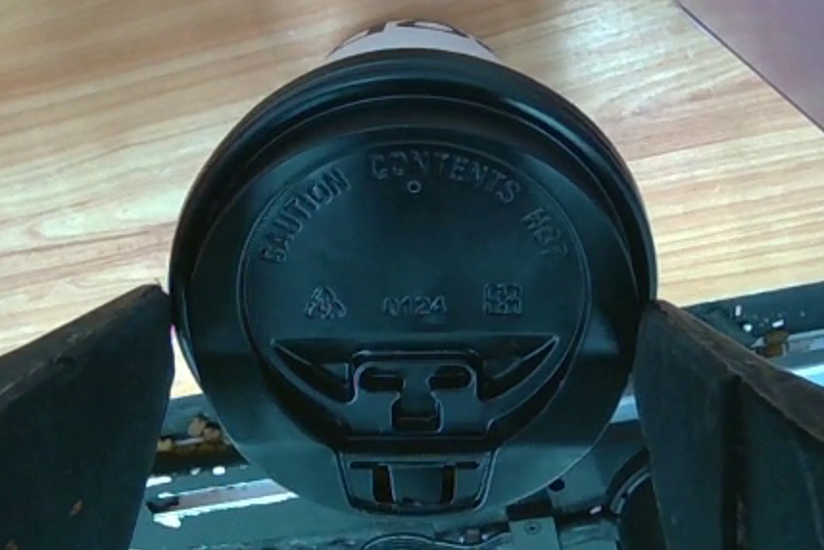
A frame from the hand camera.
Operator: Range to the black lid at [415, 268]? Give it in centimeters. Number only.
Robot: 14.0
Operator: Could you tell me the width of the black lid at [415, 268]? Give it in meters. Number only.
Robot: 0.084
